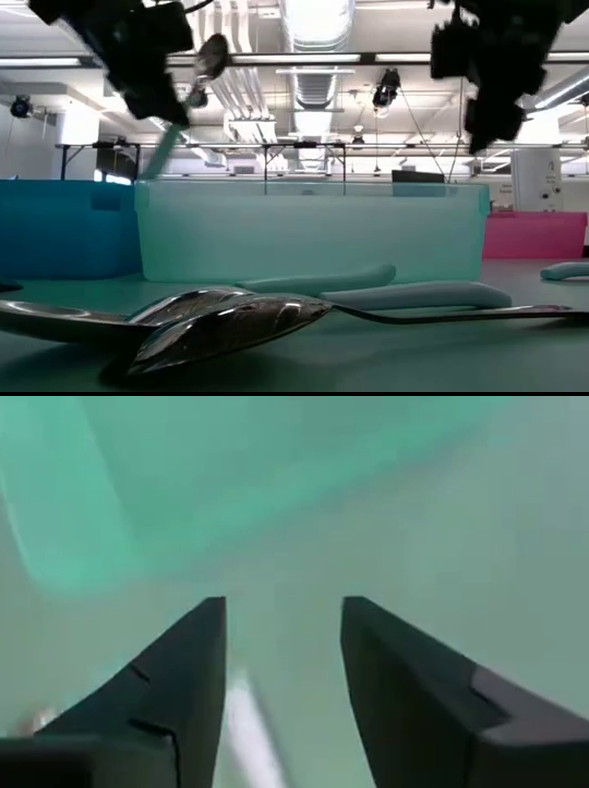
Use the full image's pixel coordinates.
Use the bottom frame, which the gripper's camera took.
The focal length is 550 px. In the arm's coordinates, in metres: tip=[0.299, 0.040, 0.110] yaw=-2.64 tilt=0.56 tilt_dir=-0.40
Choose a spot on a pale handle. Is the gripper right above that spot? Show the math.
Pale handle: at (257, 737)
Going straight down, the gripper lands at: (378, 604)
Gap right in the picture: about -0.050 m
Gap up in the picture: about -0.055 m
Picture right, in the arm's axes = (cos(yaw), sin(yaw)) = (cos(-2.64), sin(-2.64)) = (-0.877, -0.481)
Picture up, in the arm's axes = (-sin(yaw), cos(yaw)) = (0.481, -0.877)
Move = gap right * picture right + gap up * picture up = -0.050 * (-0.877, -0.481) + (-0.055) * (0.481, -0.877) = (0.017, 0.072) m
New position = tip + move = (0.299, 0.040) + (0.017, 0.072) = (0.316, 0.112) m
Length of the move = sqrt(0.017^2 + 0.072^2) = 0.074 m
Lined up (within 0.02 m)? 0.074 >= 0.02, so no
